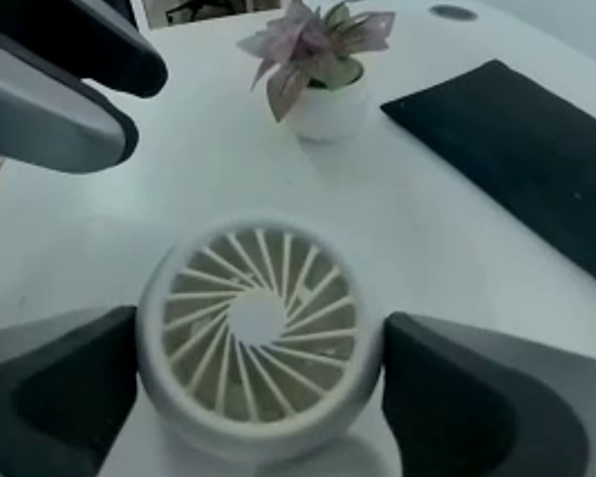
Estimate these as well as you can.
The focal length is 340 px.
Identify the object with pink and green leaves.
A potted plant
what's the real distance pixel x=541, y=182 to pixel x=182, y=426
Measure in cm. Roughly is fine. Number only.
22
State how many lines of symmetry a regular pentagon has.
A regular pentagon has five lines of symmetry.
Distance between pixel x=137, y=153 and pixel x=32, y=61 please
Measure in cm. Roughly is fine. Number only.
14
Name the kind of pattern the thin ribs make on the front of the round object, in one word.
Spiral
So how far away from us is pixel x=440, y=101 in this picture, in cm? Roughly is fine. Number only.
23
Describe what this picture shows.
A gripper's dark-tipped fingers are around a small round white fan above a white table, with a potted plant and a dark flat item behind it.
